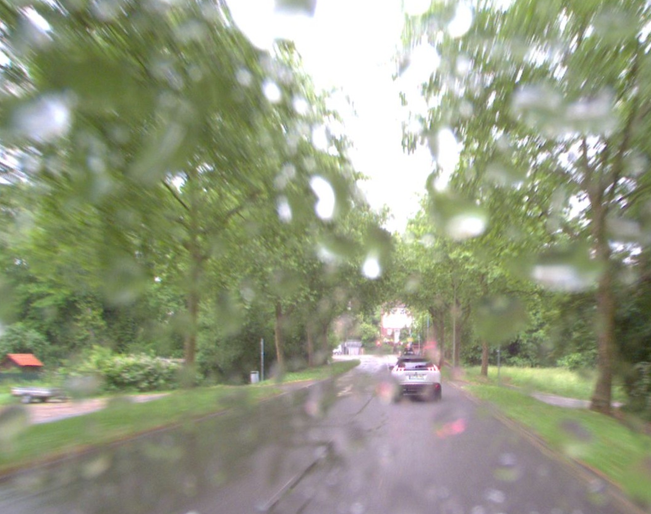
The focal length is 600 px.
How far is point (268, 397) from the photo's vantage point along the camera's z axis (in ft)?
73.0

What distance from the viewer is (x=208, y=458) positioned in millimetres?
8890

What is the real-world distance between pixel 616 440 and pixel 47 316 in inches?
2558

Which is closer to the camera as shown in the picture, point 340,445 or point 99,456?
point 340,445

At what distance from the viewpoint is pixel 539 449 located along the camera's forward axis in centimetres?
883

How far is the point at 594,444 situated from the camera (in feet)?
27.8

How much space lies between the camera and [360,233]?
136 ft

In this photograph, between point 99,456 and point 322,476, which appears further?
point 99,456

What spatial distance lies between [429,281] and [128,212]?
136ft

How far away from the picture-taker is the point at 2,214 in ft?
57.9

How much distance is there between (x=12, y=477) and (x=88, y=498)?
257 centimetres

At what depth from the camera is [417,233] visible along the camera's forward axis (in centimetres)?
4396

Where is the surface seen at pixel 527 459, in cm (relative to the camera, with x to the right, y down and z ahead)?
(289, 284, 795)

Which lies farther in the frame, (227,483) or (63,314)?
(63,314)

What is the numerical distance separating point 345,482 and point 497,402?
10.7 meters

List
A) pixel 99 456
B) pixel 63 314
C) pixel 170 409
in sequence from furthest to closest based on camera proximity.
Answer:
pixel 63 314, pixel 170 409, pixel 99 456

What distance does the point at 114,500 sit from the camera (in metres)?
6.49

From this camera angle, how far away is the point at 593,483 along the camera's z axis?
20.8 ft

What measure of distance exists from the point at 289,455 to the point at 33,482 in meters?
3.58

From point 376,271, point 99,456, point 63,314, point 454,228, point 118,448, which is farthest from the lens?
point 63,314

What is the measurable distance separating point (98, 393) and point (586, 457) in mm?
35493

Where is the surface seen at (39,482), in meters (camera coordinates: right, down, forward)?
(-4.05, 3.24, 8.95)

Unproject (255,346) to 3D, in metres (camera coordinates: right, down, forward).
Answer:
(-5.51, 7.50, 50.77)
